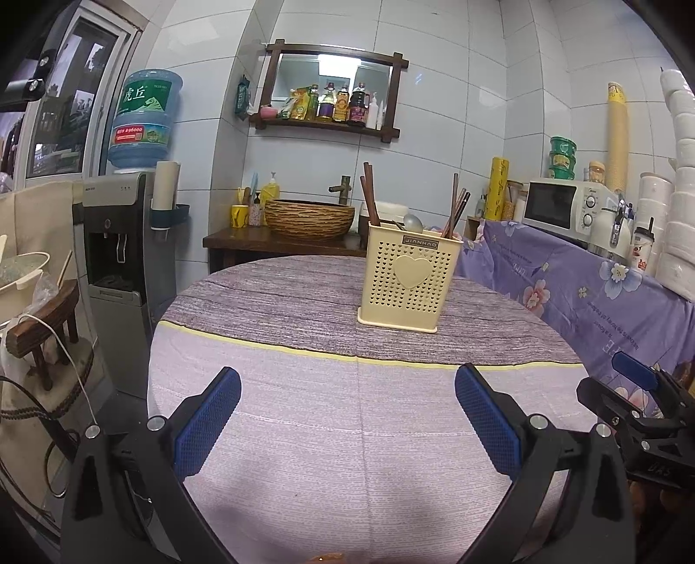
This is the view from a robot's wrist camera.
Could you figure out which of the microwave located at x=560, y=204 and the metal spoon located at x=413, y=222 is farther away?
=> microwave
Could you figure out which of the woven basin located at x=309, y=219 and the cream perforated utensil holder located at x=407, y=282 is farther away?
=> woven basin
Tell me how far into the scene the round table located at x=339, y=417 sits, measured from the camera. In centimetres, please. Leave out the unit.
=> 23.2
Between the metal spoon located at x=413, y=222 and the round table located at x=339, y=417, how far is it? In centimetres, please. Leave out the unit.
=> 30.3
